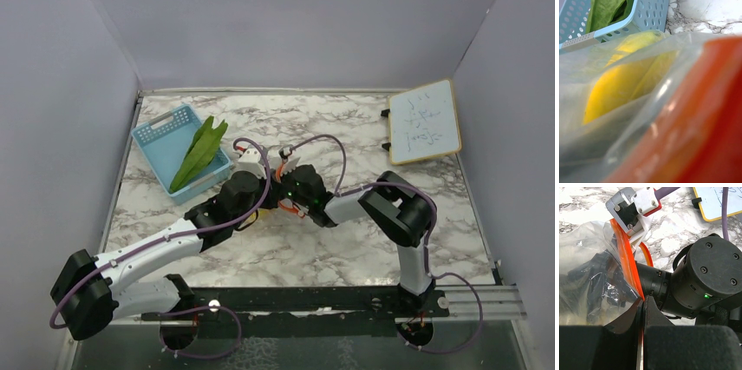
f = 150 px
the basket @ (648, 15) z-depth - 0.204 meters
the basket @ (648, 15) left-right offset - Left 0.008 meters
